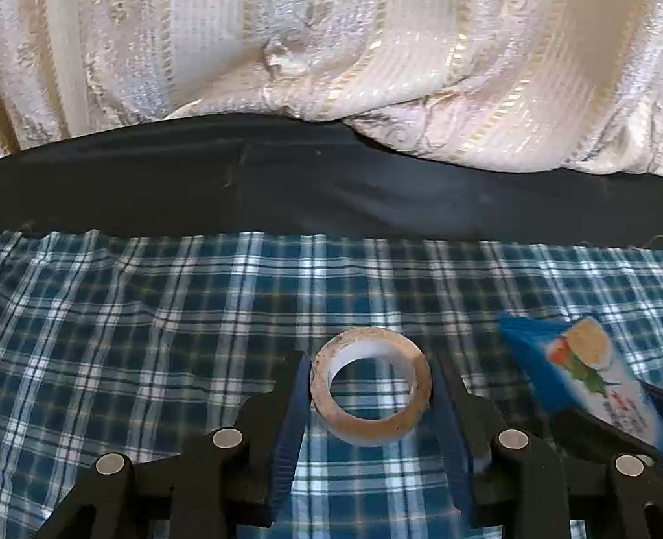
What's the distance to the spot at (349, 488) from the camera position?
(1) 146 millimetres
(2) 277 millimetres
(1) 146 millimetres
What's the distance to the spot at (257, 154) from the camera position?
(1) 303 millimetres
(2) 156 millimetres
(1) 303 millimetres
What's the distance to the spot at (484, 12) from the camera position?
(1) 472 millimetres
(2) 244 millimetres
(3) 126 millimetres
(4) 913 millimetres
(2) 244 millimetres
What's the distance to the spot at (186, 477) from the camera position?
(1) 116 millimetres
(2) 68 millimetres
(2) 68 millimetres
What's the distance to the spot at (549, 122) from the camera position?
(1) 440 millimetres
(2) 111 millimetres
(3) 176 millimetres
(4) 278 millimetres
(4) 278 millimetres
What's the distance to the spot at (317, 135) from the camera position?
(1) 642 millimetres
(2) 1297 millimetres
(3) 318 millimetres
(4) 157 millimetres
(3) 318 millimetres
